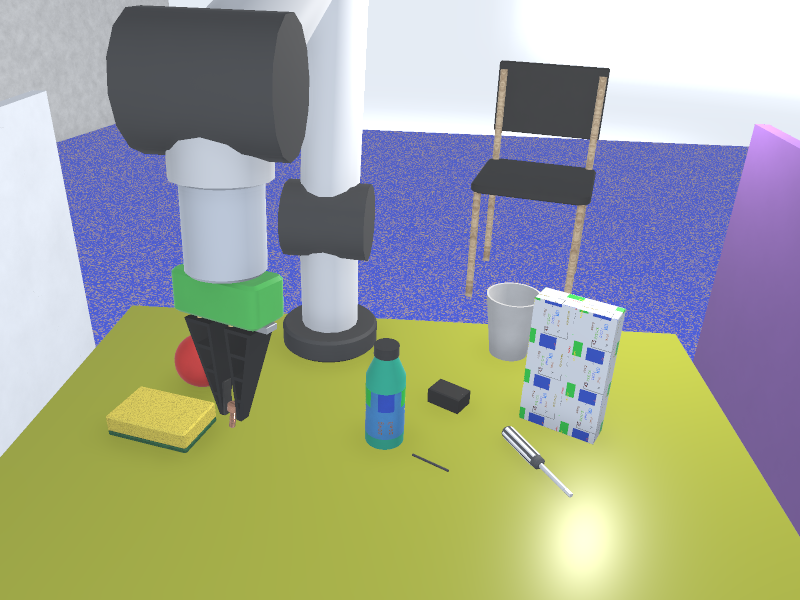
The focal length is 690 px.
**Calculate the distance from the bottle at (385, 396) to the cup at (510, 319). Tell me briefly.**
approx 0.268 metres

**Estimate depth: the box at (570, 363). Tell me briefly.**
Estimated at 0.835 metres.

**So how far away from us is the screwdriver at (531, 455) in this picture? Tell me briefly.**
Roughly 0.817 metres.

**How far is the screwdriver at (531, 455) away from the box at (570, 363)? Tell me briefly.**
About 0.119 metres apart.

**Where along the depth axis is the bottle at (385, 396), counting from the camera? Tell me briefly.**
About 0.805 metres.

